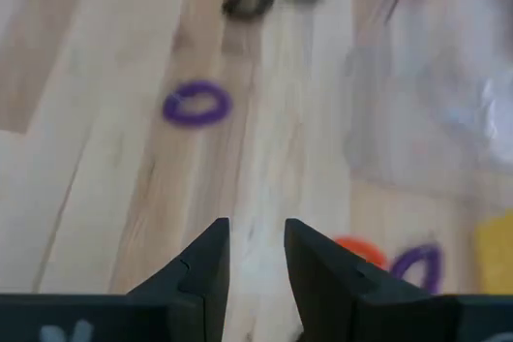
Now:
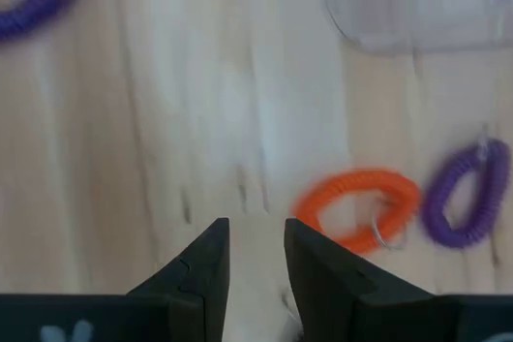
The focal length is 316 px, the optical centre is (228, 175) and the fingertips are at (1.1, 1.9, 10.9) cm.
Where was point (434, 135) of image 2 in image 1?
[399, 231]
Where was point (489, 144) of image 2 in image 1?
[433, 245]
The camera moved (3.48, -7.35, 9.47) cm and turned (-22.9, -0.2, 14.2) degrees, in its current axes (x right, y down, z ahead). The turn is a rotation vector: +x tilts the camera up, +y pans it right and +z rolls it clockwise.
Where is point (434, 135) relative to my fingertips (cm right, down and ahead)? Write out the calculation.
In image 1: (399, 231)
Lens distortion: small
With the camera's turn undone = (399, 231) rotated by (22.9, 0.2, -14.2) degrees = (400, 58)
Disparity in y = 58 - 135 = -77 px
Pixels from centre = 58 - 175 = -117 px
Depth = (focal length × move down - pixels from centre × move ahead) / disparity = (316 × (-7.35) - (-117) × 9.47) / (-77) = (-2322.6 - (-1107.99)) / (-77) = -1214.61 / (-77) = 15.8 cm
Right of the camera ≈ 10.5 cm
Down from the camera ≈ -2.0 cm
Offset = (right, down, depth) - fingertips = (10.5, -2.0, 15.8) - (1.1, 1.9, 10.9) = (9.4, -3.9, 4.9) cm
Is that point where the fingertips would close? no
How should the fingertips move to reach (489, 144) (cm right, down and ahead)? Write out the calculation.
In image 1: (433, 245)
Lens distortion: small
With the camera's turn undone = (433, 245) rotated by (22.9, 0.2, -14.2) degrees = (435, 64)
Disparity in y = 64 - 144 = -80 px
Pixels from centre = 64 - 175 = -111 px
Depth = (focal length × move down - pixels from centre × move ahead) / disparity = (316 × (-7.35) - (-111) × 9.47) / (-80) = (-2322.6 - (-1051.17)) / (-80) = -1271.43 / (-80) = 15.9 cm
Right of the camera ≈ 13.3 cm
Down from the camera ≈ -1.6 cm
Offset = (right, down, depth) - fingertips = (13.3, -1.6, 15.9) - (1.1, 1.9, 10.9) = (12.2, -3.5, 5.0) cm
Is that point where the fingertips would close? no
